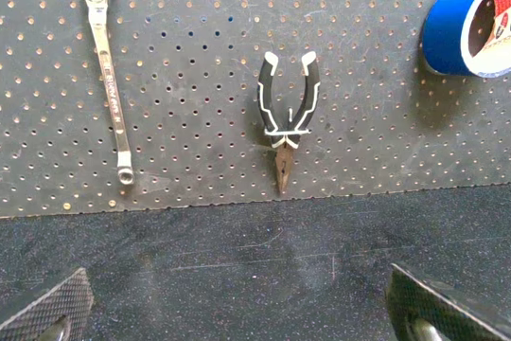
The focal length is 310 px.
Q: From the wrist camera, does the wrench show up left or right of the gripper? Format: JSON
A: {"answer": "left"}
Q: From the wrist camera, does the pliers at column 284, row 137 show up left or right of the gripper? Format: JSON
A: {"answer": "right"}
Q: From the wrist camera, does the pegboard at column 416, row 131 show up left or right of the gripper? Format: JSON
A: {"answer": "right"}
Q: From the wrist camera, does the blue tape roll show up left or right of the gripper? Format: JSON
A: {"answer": "right"}
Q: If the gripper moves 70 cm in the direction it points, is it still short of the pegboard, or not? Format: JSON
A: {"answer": false}
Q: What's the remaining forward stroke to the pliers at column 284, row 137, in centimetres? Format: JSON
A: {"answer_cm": 23.7}
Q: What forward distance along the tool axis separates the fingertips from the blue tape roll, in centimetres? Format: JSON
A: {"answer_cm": 26.5}
